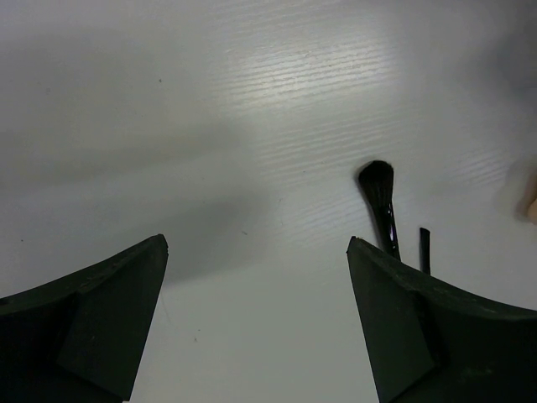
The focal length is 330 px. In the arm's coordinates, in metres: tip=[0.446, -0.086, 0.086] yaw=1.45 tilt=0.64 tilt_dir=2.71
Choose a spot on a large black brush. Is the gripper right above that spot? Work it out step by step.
Large black brush: at (375, 178)
Spot straight below the gripper: (236, 201)
Gap right in the image ≈ 0.096 m
Gap up in the image ≈ 0.013 m
Image right, in the arm's axes = (cos(yaw), sin(yaw)) = (cos(1.45), sin(1.45)) = (0.121, 0.993)
Image up, in the arm's axes = (-sin(yaw), cos(yaw)) = (-0.993, 0.121)
Move = gap right * image right + gap up * image up = 0.096 * (0.121, 0.993) + 0.013 * (-0.993, 0.121) = (-0.001, 0.097) m
New position = tip + move = (0.446, -0.086) + (-0.001, 0.097) = (0.445, 0.011) m
Length of the move = sqrt((-0.001)^2 + 0.097^2) = 0.097 m
Lined up (within 0.02 m)? 0.097 >= 0.02, so no
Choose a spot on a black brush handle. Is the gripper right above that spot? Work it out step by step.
Black brush handle: at (387, 232)
Spot straight below the gripper: (236, 201)
Gap right in the image ≈ 0.113 m
Gap up in the image ≈ -0.031 m
Image right, in the arm's axes = (cos(yaw), sin(yaw)) = (cos(1.45), sin(1.45)) = (0.121, 0.993)
Image up, in the arm's axes = (-sin(yaw), cos(yaw)) = (-0.993, 0.121)
Move = gap right * image right + gap up * image up = 0.113 * (0.121, 0.993) + (-0.031) * (-0.993, 0.121) = (0.044, 0.108) m
New position = tip + move = (0.446, -0.086) + (0.044, 0.108) = (0.490, 0.022) m
Length of the move = sqrt(0.044^2 + 0.108^2) = 0.117 m
Lined up (within 0.02 m)? 0.117 >= 0.02, so no
